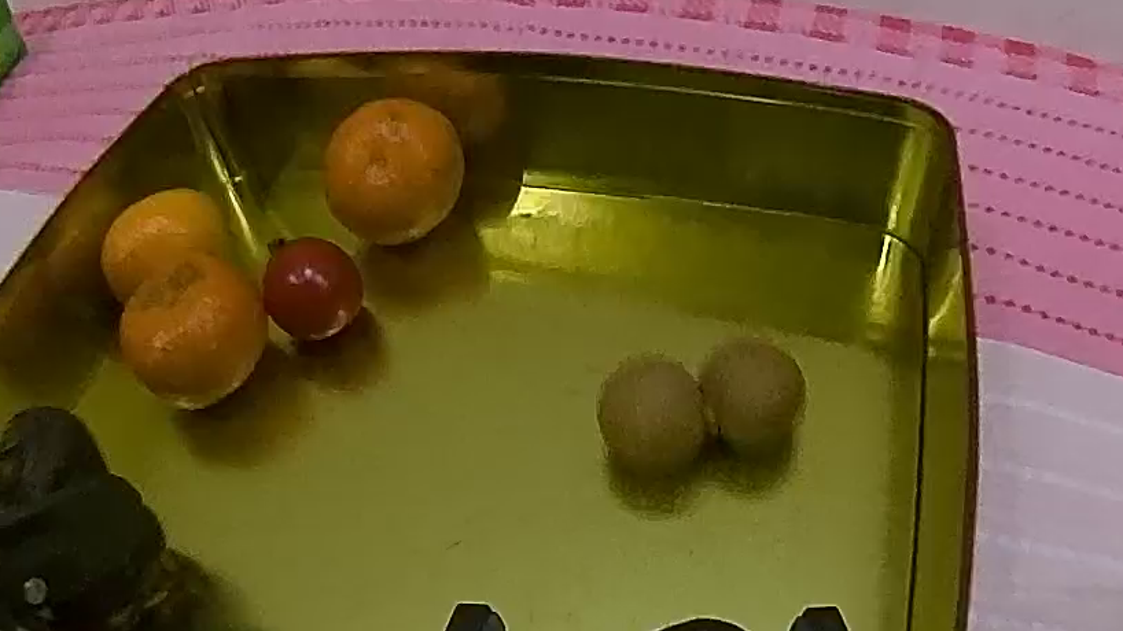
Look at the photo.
The real width of the brown round fruit at x=652, y=419 is roughly 1 inch.
The camera depth at the brown round fruit at x=652, y=419 is 7 inches.
From the lens, the red fruit at x=309, y=290 is about 8 inches away.
